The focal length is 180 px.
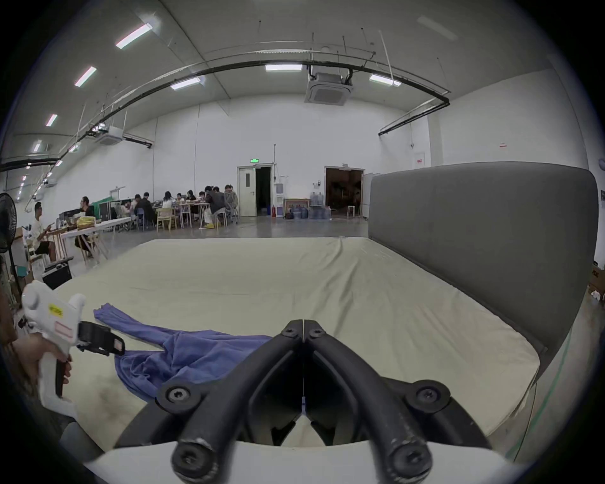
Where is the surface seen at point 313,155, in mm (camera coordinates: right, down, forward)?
(444, -3452, 6641)

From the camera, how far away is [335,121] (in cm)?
630.0

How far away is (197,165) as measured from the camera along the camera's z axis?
20.715 ft

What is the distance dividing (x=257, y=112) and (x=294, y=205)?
168.32 inches

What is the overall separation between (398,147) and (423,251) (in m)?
8.146

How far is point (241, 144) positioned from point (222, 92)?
7.887ft

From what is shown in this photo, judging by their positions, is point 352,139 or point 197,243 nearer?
point 197,243

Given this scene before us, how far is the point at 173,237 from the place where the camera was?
371.3 cm

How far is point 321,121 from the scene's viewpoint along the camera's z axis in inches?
247.12

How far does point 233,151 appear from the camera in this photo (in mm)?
6352

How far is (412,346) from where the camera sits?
329 millimetres

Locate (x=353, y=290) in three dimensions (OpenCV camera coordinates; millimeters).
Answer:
(180, 172, 607)

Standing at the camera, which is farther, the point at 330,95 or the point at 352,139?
the point at 352,139

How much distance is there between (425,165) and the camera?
5.959 metres

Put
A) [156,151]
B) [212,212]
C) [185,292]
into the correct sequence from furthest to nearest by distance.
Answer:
[156,151]
[212,212]
[185,292]

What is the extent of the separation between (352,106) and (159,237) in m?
8.475

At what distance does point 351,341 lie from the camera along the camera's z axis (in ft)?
1.224

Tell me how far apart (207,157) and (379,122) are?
753.5 centimetres

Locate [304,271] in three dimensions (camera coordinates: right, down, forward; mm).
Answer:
(7, 127, 776)

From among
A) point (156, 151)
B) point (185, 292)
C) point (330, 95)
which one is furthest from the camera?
point (156, 151)

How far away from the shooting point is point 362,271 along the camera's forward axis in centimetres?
77.0

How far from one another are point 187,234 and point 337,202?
19.479 feet

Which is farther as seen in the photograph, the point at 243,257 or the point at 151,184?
the point at 151,184
